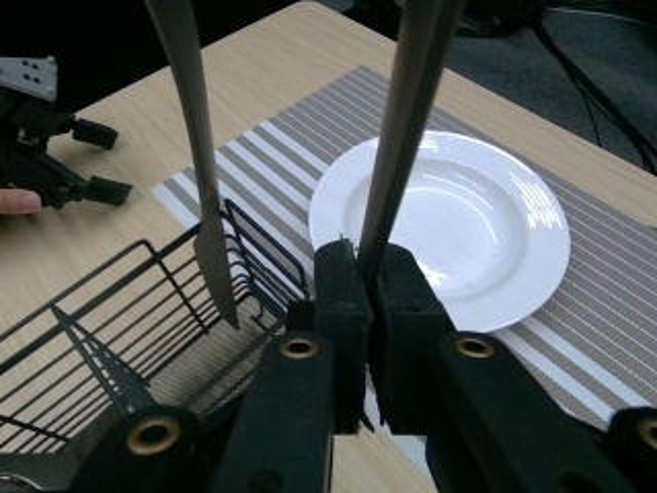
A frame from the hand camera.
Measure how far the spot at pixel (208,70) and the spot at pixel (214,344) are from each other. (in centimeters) 36.8 centimeters
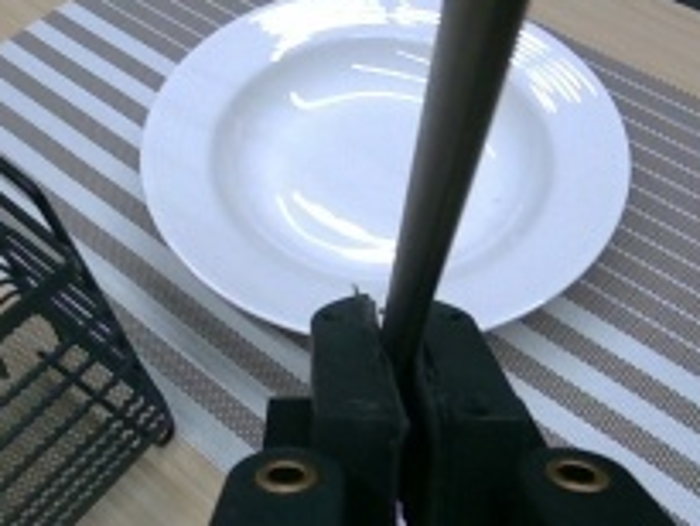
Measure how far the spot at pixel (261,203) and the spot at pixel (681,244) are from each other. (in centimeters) 19.0 centimeters
